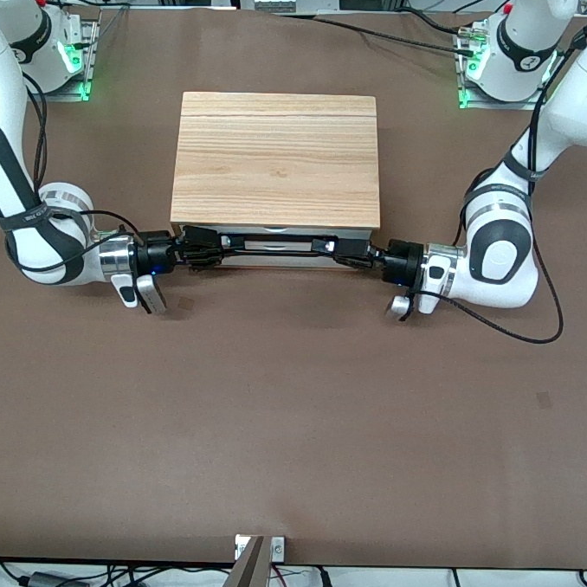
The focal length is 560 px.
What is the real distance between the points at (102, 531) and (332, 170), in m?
0.738
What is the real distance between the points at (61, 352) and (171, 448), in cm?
28.3
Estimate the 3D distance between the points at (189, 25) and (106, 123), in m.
0.316
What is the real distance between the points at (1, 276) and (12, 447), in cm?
33.7
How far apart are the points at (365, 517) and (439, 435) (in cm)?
19.9
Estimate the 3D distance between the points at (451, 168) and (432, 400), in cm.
49.9
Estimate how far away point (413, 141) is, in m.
1.232
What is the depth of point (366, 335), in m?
1.089
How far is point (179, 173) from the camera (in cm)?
96.0
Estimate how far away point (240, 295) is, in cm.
112.0
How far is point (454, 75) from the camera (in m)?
1.287
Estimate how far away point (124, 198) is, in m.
1.188
